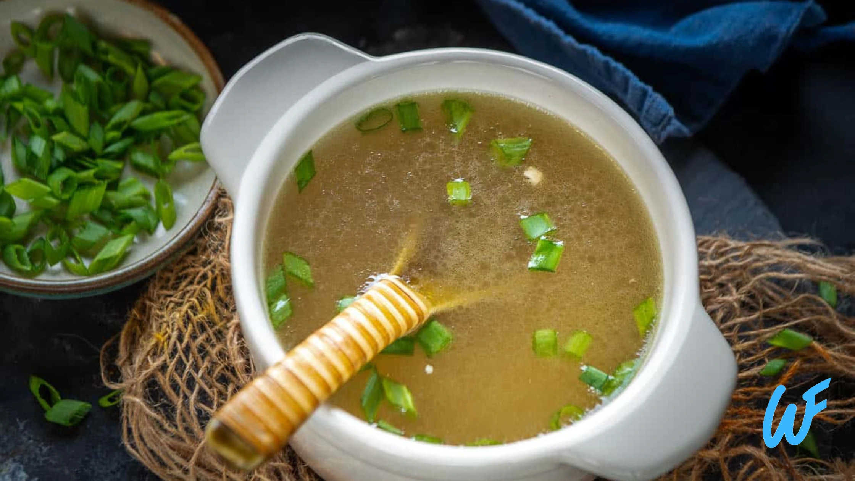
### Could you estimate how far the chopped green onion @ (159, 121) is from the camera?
506mm

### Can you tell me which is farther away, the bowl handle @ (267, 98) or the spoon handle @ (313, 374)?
The bowl handle

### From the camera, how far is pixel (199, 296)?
468mm

